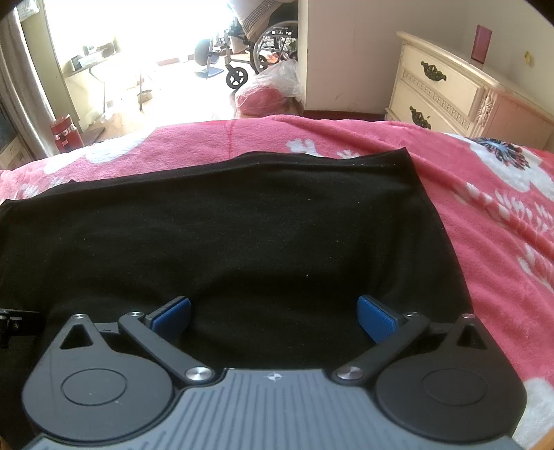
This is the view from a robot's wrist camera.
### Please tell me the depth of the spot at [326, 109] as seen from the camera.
~45 inches

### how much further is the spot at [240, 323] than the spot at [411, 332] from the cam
~2 inches

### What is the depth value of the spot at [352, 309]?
~5 inches

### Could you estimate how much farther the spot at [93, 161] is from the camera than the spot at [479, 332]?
~7 inches

